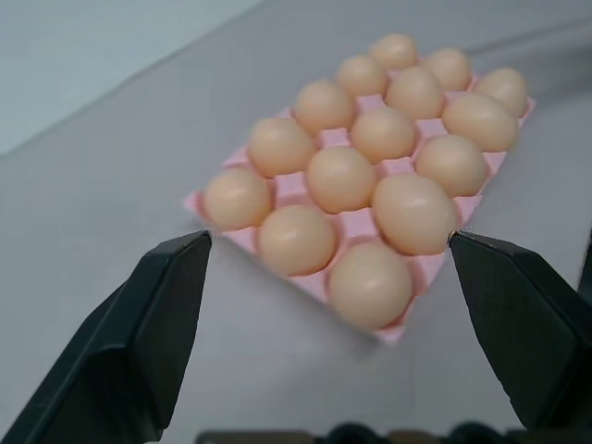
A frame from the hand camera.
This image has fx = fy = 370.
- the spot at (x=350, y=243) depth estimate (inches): 7.4
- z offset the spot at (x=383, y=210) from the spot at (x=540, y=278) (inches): 4.5
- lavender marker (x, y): Lavender marker not found
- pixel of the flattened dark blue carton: Not in view
